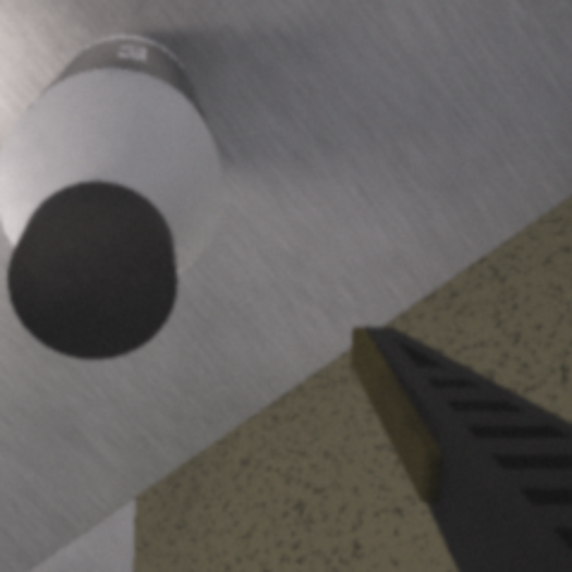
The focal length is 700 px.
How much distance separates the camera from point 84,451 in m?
0.345

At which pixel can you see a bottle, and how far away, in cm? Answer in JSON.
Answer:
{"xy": [106, 233], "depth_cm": 11.7}

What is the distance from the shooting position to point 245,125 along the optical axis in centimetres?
29.1

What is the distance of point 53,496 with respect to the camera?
352mm

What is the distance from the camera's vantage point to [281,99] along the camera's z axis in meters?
0.290

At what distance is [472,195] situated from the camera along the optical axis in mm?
324

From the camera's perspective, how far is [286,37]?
0.915 feet
